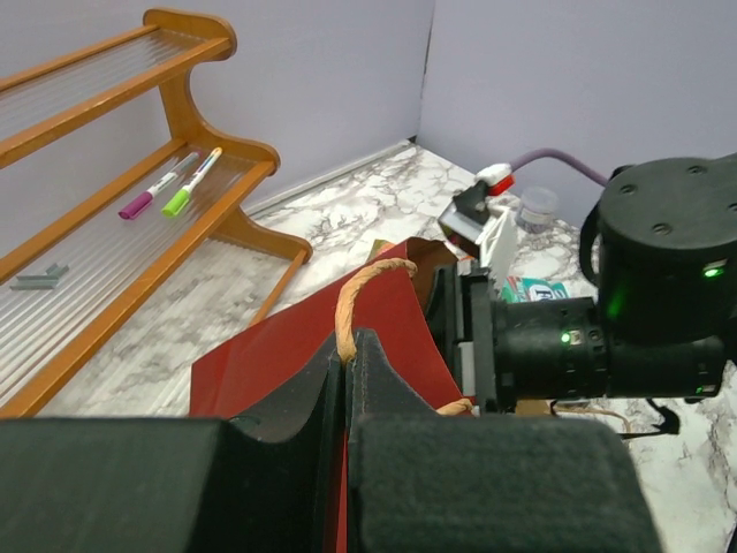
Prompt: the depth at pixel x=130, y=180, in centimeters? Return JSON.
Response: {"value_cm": 50.2}

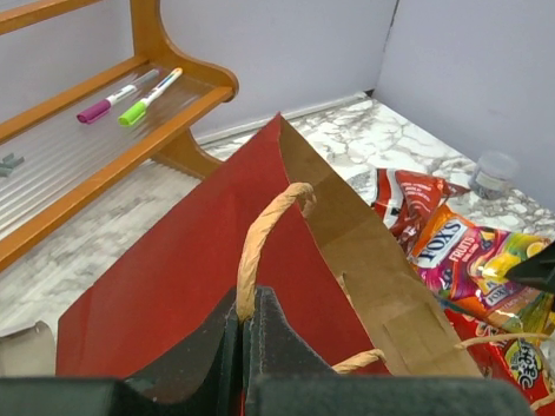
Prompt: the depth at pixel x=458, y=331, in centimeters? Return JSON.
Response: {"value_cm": 46.0}

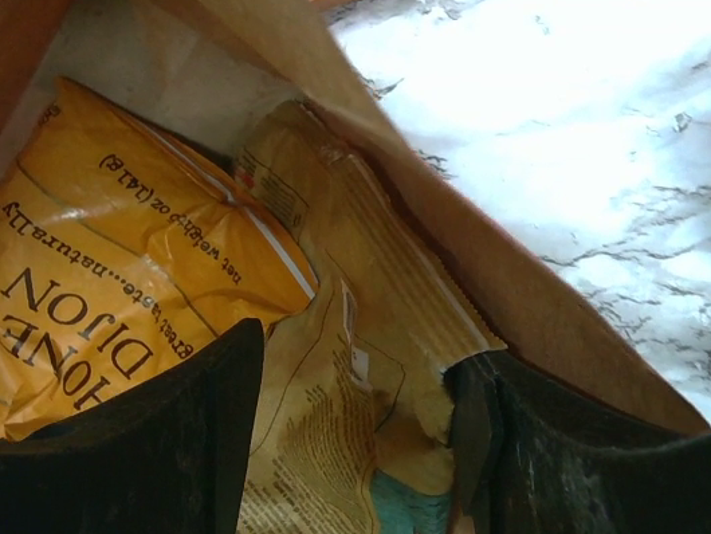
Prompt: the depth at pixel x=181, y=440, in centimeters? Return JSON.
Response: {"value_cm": 8.4}

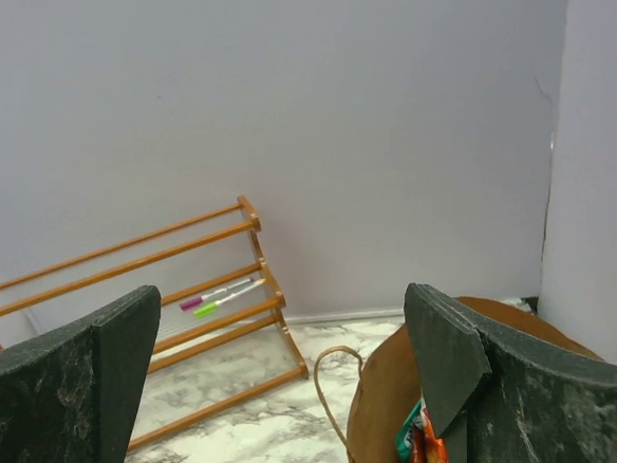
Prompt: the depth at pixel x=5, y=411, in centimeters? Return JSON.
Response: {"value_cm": 6.8}

